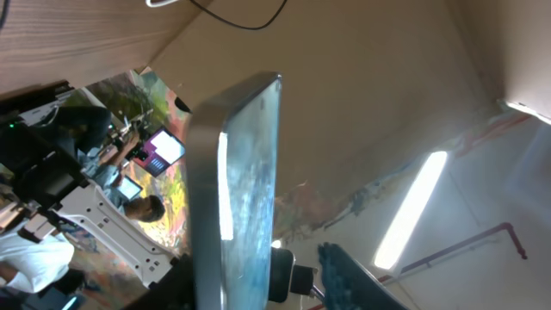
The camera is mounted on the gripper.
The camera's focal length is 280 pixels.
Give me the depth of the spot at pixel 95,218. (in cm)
Depth: 42.9 centimetres.
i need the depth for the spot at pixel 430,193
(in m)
Maybe 2.305 metres.
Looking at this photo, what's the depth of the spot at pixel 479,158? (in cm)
The spot at pixel 479,158 sits about 239.7 centimetres away.
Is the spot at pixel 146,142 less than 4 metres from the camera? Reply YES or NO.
YES
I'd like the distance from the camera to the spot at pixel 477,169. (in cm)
Its depth is about 241.2 centimetres.
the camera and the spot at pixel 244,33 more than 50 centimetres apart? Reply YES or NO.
YES
